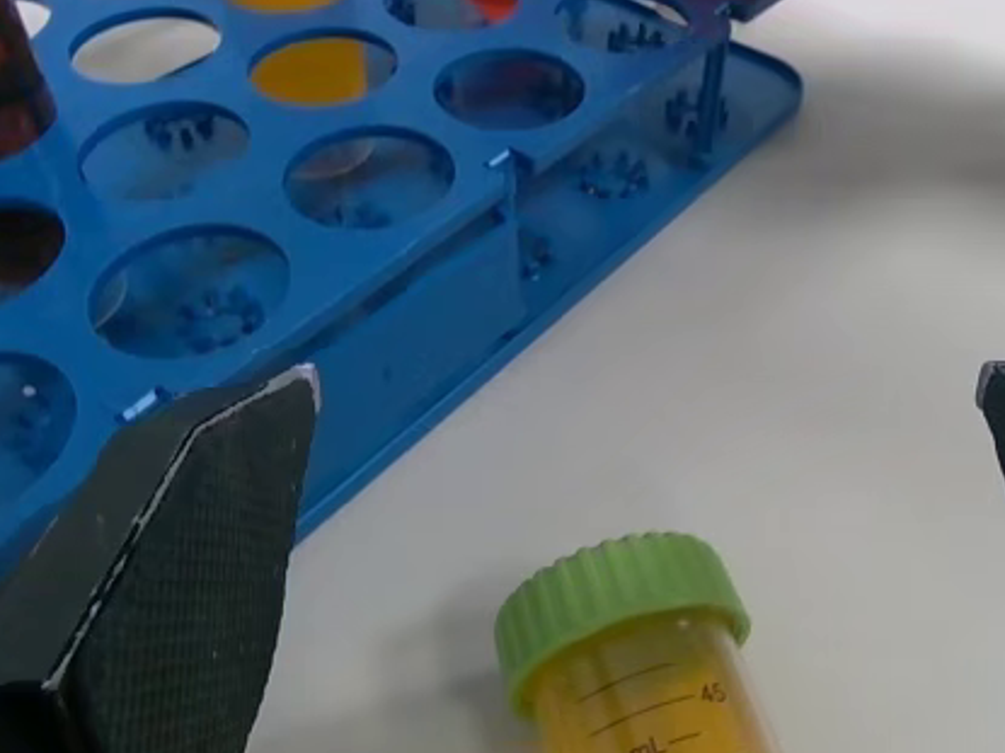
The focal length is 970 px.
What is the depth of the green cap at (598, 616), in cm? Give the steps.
Real size ≈ 3.5 cm
Edge pixels: (497, 650), (725, 574)
Size in pixels = √((725 − 497)² + (650 − 574)²) = 240 px
Depth = focal length × real size / size in pixels = 970 × 3.5 / 240 = 14.1 cm
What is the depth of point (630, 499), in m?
0.173
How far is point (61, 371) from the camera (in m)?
0.138
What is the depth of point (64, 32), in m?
0.201
